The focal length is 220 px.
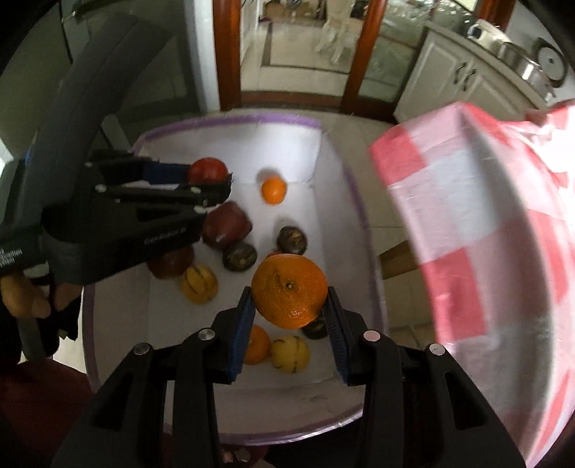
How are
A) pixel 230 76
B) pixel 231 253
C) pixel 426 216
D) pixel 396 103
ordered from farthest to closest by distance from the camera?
pixel 396 103 > pixel 230 76 > pixel 231 253 > pixel 426 216

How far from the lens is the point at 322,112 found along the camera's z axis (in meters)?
1.224

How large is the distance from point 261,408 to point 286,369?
51mm

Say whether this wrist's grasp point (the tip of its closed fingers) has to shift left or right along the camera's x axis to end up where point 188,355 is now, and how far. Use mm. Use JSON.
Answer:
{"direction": "left", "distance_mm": 36}

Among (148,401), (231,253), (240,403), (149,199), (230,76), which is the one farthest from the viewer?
(230,76)

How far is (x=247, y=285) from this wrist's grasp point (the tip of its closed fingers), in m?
0.152

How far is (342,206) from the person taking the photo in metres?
0.236

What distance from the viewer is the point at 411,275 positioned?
2.679ft

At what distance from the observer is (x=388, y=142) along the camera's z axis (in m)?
0.142

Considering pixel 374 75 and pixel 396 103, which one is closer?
pixel 374 75

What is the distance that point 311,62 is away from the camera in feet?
5.352

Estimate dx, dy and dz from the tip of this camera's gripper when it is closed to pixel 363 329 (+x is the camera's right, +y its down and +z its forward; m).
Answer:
(0.030, 0.001, -0.046)

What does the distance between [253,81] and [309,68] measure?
592 mm

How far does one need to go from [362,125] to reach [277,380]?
55.42 inches

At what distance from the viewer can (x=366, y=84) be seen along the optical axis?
1.106 metres

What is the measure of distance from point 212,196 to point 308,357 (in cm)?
18.4

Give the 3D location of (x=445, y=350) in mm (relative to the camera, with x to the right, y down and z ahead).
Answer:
(60, 42, 60)

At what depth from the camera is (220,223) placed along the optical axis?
0.829 feet

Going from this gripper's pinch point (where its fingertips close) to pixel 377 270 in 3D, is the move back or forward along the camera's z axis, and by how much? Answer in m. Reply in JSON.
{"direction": "forward", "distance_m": 0.040}

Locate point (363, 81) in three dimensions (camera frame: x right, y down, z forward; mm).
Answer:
(476, -998, 1085)

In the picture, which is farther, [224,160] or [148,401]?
[224,160]

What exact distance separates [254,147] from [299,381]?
0.307 meters

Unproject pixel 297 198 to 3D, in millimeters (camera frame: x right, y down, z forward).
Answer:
(14, -62, 333)

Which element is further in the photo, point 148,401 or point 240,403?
point 240,403

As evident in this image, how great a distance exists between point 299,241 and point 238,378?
18.7 cm

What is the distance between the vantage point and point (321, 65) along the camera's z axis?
161.7 cm

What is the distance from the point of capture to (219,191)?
0.163 meters
